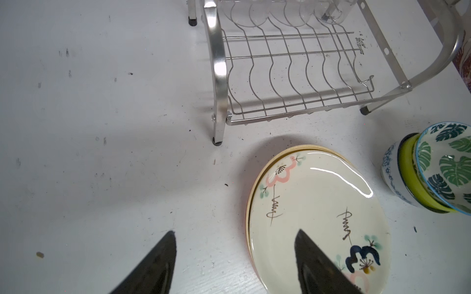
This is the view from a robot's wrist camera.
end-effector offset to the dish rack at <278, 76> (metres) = right 0.090, then up 0.053, then forward 0.278
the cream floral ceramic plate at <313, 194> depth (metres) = 0.244
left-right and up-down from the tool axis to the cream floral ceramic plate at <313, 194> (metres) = right 0.118, then down 0.085
